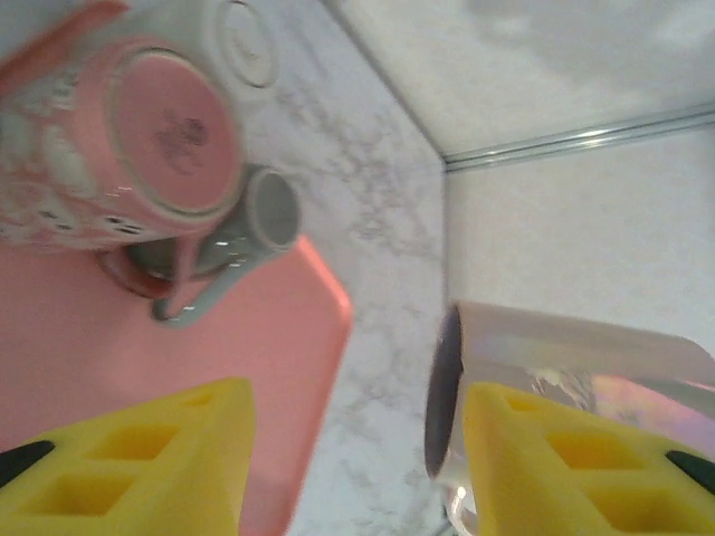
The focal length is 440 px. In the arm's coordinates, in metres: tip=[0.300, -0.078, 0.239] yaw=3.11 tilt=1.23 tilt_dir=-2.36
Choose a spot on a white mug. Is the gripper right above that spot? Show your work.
White mug: at (559, 347)
Spot straight below the gripper: left of the picture
Offset right in the picture ≈ 0.116 m
Offset up in the picture ≈ 0.017 m
Picture right, in the arm's axes = (cos(yaw), sin(yaw)) = (cos(3.11), sin(3.11)) = (-1.000, 0.032)
Picture up, in the arm's axes = (-sin(yaw), cos(yaw)) = (-0.032, -1.000)
Move = offset right × picture right + offset up × picture up = 0.116 × (-1.000, 0.032) + 0.017 × (-0.032, -1.000) = (-0.117, -0.013) m
Goal = tip + move = (0.300, -0.078) + (-0.117, -0.013) = (0.183, -0.091) m
Distance to move = √((-0.117)² + (-0.013)²) = 0.118 m
Lined up (within 0.02 m)? 0.118 ≥ 0.02, so no
